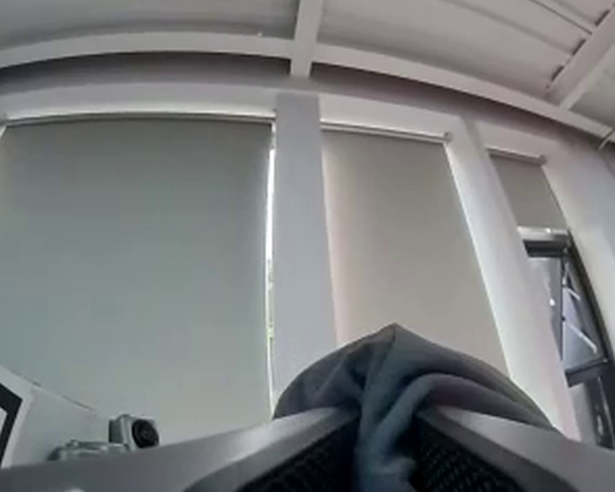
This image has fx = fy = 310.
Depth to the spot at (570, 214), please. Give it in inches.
Approx. 64.7 in.

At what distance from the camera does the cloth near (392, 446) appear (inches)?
Approx. 3.5 in.

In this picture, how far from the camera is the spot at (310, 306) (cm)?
Approx. 106.4 cm.

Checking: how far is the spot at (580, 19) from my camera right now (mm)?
Approx. 1203 mm.

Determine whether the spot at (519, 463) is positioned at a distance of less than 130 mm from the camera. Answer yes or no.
Yes.

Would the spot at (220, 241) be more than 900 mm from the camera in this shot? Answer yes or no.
Yes.

